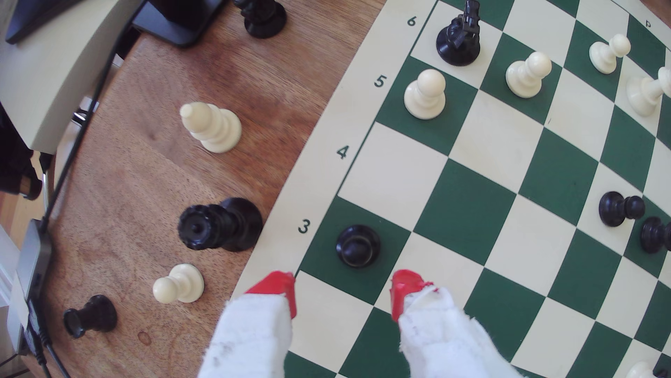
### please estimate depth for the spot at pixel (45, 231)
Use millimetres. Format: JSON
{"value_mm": 191}

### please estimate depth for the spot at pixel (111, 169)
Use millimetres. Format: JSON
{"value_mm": 197}

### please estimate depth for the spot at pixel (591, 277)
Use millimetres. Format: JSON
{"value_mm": 184}

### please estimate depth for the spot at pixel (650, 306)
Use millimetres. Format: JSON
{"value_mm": 181}

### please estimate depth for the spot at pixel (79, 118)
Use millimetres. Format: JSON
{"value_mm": 207}

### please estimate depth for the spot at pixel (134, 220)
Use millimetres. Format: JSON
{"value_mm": 195}

